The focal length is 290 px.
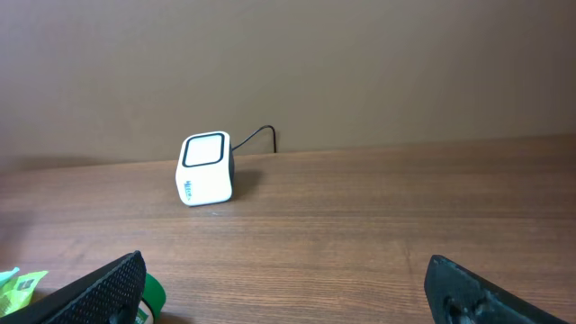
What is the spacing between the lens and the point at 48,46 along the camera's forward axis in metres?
0.61

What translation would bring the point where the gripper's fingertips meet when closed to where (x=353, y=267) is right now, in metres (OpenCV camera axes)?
(0.076, 0.085, 0.232)

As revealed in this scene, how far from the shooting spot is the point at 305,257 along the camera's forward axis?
13.82 inches

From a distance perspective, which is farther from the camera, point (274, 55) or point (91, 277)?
point (274, 55)

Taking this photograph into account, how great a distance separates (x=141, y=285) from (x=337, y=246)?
29.7 centimetres

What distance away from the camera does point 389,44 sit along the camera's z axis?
1.671 feet

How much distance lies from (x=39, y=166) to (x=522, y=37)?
1115 millimetres

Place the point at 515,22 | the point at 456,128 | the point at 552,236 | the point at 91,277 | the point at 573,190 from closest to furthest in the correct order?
the point at 91,277
the point at 552,236
the point at 573,190
the point at 515,22
the point at 456,128

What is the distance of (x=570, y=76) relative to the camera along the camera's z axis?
491 mm

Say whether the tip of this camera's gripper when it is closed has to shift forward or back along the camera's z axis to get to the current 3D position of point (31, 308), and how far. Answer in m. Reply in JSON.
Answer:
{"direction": "back", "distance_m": 0.035}

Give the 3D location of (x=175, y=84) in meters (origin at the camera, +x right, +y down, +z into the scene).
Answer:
(-0.228, -0.161, 0.608)

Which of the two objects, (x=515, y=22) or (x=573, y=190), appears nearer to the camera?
(x=573, y=190)

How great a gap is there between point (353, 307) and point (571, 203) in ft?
1.07

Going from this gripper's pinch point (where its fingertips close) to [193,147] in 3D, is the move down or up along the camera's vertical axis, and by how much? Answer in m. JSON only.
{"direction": "up", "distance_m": 0.060}

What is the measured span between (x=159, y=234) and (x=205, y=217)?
70 mm

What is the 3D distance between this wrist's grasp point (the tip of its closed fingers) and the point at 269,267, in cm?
26.6

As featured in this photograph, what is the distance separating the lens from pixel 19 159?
0.78 meters

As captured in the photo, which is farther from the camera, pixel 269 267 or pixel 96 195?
pixel 96 195

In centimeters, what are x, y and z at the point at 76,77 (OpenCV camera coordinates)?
(-46.0, -18.3, 63.5)

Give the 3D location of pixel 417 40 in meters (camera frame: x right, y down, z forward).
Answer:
(0.227, -0.209, 0.500)

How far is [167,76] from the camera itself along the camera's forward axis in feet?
1.98

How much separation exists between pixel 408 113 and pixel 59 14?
0.71 meters

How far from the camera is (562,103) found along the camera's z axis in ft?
1.68

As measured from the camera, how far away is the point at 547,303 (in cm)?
26.0

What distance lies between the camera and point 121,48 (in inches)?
23.12

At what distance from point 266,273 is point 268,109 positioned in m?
0.35

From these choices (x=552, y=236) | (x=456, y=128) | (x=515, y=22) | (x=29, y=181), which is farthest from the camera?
(x=29, y=181)
